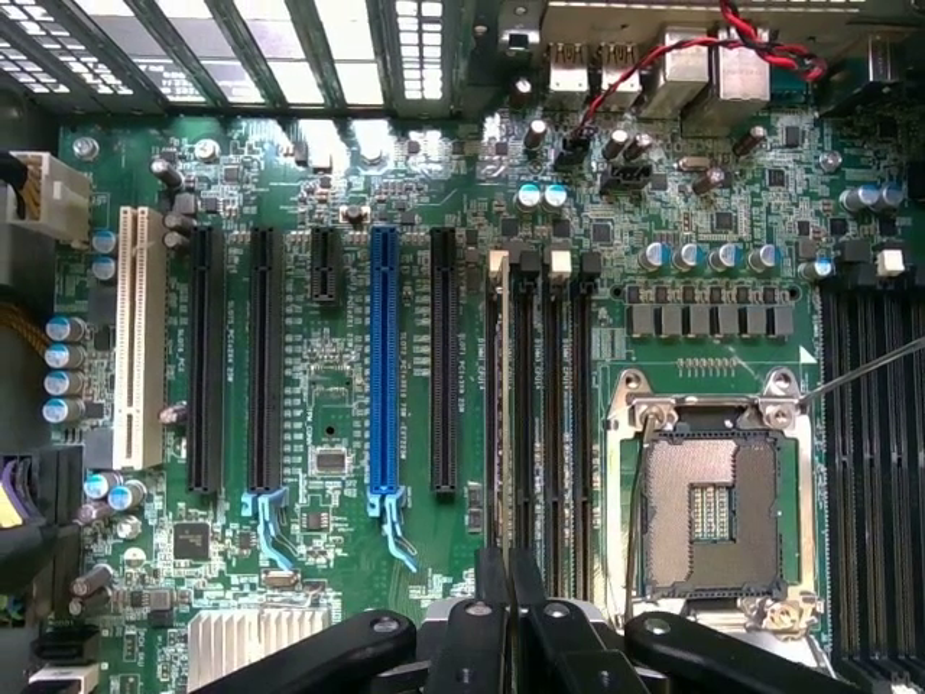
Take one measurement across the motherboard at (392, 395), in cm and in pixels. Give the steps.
True size ~ 27.4 cm
Edge pixels: (45, 410), (822, 378)
Size in pixels = sqrt((822 - 45)**2 + (410 - 378)**2) = 778 px
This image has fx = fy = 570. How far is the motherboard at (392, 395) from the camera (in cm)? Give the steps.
Distance from the camera = focal length * true size / size in pixels = 570 * 27.4 / 778 = 20.1 cm
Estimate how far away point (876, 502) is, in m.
0.207
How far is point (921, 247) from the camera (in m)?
0.214
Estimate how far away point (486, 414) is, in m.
0.203
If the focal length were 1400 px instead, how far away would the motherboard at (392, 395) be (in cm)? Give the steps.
Distance from the camera = focal length * true size / size in pixels = 1400 * 27.4 / 778 = 49.3 cm
